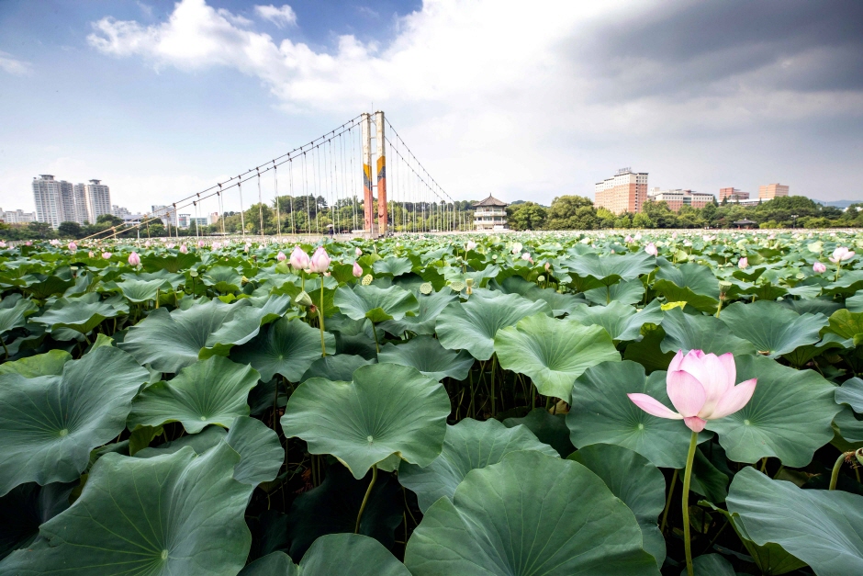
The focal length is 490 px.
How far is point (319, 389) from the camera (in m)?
1.190
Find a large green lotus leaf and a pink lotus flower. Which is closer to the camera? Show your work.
Large green lotus leaf: pixel (371, 417), depth ≈ 117.7 cm
Pink lotus flower: pixel (700, 389), depth ≈ 81.7 cm
Comparison: 81.7 < 117.7
Closer to the camera: pink lotus flower
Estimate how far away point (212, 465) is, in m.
0.916
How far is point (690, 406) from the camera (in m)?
0.830
